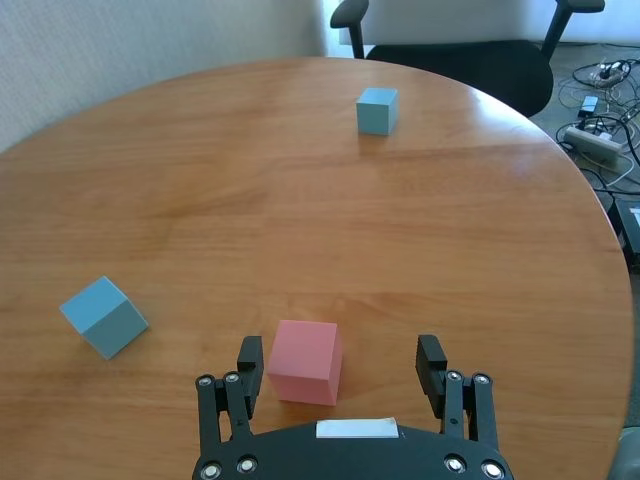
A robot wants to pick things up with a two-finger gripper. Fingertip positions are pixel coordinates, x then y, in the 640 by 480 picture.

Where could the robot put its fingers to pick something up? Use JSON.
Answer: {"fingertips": [[76, 375], [157, 290]]}

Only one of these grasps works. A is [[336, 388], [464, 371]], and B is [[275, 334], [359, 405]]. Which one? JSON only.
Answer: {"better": "B", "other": "finger_hits_object"}

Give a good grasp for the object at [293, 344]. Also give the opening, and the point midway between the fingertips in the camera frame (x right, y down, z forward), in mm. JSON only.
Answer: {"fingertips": [[262, 366], [360, 375]], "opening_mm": 53, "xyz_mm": [-3, 66, 205]}

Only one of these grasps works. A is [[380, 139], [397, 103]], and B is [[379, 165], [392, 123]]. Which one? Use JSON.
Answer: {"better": "A", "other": "finger_hits_object"}

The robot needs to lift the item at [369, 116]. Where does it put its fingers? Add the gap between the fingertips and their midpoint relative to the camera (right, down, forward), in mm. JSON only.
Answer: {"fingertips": [[352, 117], [405, 121]], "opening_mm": 52, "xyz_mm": [59, -117, 369]}

